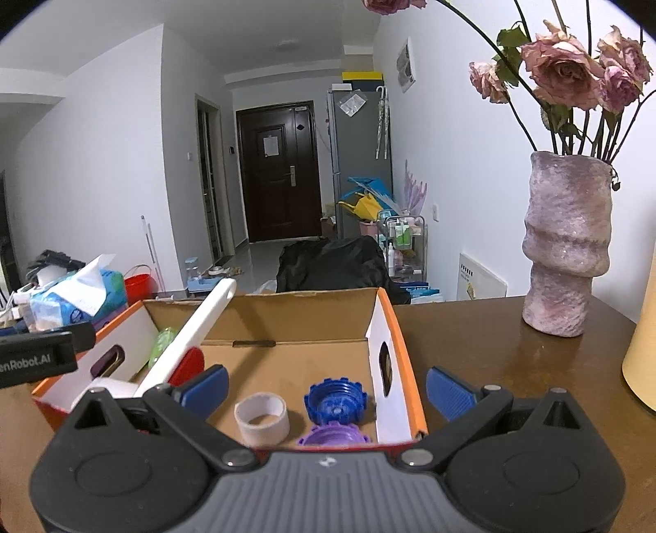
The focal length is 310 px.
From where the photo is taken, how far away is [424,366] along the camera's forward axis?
0.31 meters

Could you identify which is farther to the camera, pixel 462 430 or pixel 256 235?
pixel 256 235

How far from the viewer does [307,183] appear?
4.24 meters

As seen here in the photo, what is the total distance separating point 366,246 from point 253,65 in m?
3.65

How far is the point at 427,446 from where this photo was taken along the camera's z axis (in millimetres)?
60

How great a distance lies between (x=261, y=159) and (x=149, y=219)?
7.606 feet

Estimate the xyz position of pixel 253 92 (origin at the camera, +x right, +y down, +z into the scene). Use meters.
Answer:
(-1.098, -2.975, 3.650)

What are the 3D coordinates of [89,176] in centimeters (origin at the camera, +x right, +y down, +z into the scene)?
(-224.9, -112.8, 204.7)

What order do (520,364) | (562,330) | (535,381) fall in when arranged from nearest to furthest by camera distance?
(535,381), (520,364), (562,330)

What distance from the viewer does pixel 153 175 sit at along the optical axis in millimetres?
2140

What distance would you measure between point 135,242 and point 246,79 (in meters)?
2.84

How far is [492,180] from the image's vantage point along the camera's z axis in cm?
92.1

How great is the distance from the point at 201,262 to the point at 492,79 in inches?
122.58

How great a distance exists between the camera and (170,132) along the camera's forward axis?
2181mm

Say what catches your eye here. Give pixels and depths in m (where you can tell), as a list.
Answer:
- pink vase (567, 245): 0.278 m
- orange-rimmed cardboard box (404, 352): 0.220 m
- white tape roll (262, 417)
- purple cap (332, 436): 0.208 m
- blue toothed cap (336, 400): 0.250 m

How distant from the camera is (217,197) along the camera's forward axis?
138.87 inches

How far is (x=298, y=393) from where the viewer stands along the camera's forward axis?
28.9cm

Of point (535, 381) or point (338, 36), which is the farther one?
point (338, 36)
